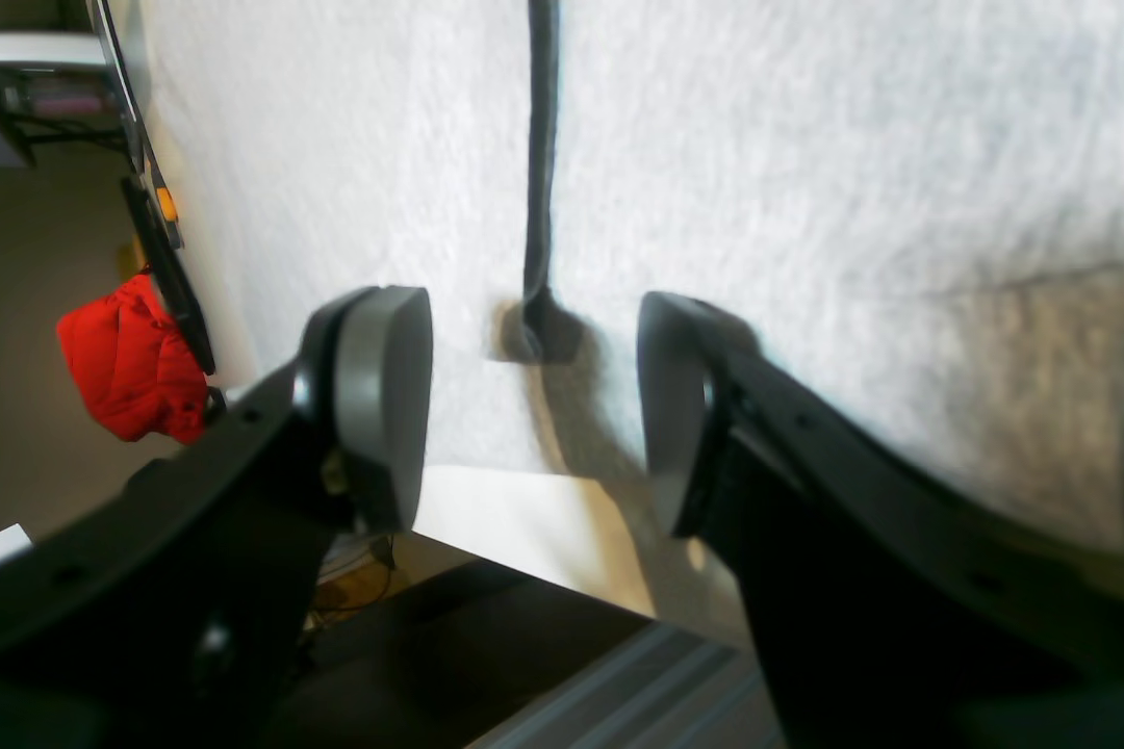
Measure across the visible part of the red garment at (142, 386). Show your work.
True size ≈ 50.3 cm
Edges: (96, 299), (169, 436)
Apparent size = √((169 - 96)² + (436 - 299)²) = 155 px
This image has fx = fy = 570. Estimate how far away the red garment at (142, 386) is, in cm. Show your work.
Depth = focal length · true size / apparent size = 570 · 50.3 / 155 = 185.0 cm
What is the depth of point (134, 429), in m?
1.918
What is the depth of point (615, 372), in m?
0.129
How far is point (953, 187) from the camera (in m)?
0.070
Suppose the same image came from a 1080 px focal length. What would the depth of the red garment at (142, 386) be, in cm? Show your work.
Depth = focal length · true size / apparent size = 1080 · 50.3 / 155 = 350.5 cm
